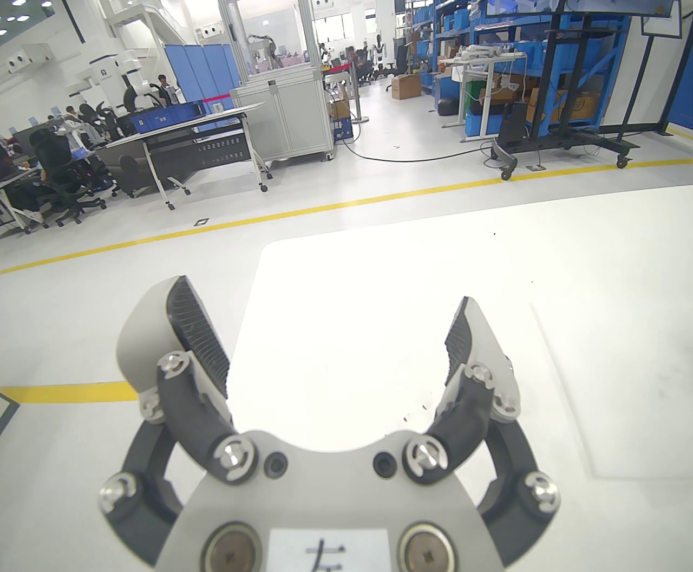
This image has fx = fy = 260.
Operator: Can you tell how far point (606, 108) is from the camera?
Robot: about 199.5 centimeters
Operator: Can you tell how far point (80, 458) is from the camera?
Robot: about 95.2 centimeters
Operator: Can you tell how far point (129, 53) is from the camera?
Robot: about 256.0 centimeters
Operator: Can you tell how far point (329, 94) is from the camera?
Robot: about 285.7 centimeters
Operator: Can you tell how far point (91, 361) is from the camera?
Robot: about 133.7 centimeters
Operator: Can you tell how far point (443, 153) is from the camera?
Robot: about 248.1 centimeters
